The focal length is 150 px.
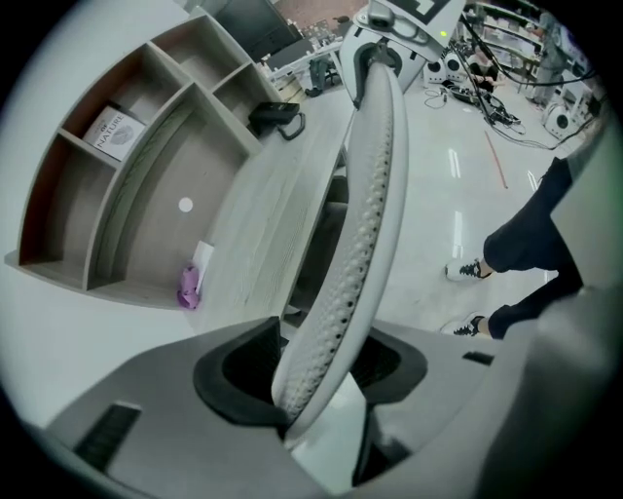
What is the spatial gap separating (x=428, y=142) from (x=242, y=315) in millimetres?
1676

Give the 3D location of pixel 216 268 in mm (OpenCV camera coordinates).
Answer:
(-277, 63, 394)

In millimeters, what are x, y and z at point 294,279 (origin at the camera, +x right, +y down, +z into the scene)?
(-28, 60, 269)

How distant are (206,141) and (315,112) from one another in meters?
0.409

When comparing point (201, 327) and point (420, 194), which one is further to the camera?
point (420, 194)

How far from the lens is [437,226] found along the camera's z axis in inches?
29.36

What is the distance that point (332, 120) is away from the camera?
1.209ft

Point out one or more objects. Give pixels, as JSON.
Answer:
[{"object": "backrest", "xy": [365, 196]}]

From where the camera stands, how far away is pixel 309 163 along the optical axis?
1.134 ft

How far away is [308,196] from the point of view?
1.026 ft

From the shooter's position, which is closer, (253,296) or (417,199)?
(253,296)

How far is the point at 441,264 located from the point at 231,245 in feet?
3.410

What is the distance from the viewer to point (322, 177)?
0.310 meters

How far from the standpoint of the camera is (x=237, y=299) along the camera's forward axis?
31.8 centimetres

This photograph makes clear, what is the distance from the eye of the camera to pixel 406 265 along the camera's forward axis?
0.784 meters

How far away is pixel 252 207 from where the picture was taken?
1.302 feet

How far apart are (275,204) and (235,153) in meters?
0.371

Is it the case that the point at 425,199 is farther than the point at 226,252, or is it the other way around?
the point at 425,199
